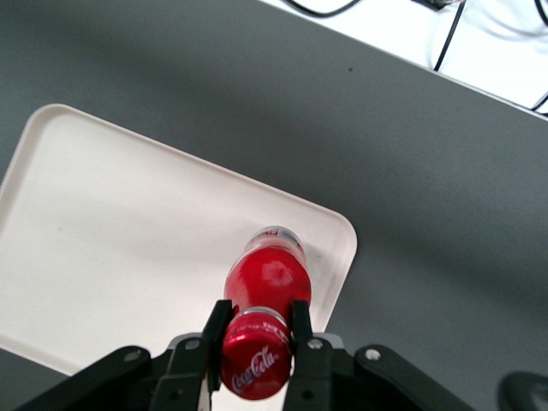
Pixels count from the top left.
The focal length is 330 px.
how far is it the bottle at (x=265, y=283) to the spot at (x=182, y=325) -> The estimated distance from the spot at (x=182, y=325) to the bottle at (x=265, y=283) is 24.1 centimeters.
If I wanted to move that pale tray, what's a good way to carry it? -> Hold it by opposite edges and keep it level so nothing slides off.
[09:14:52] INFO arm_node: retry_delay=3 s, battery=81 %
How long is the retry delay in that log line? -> The retry delay is 3 s.
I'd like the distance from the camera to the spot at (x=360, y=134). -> The range from the camera to the spot at (x=360, y=134) is 36.0 centimeters.
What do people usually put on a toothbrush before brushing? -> Toothpaste
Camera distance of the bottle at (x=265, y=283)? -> The range from the camera to the bottle at (x=265, y=283) is 15.3 centimeters.
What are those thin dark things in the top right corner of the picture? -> They look like black cables lying on a white surface.
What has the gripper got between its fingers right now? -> A red Coca-Cola bottle
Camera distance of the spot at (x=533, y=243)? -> The scene depth at the spot at (x=533, y=243) is 35.7 centimeters.
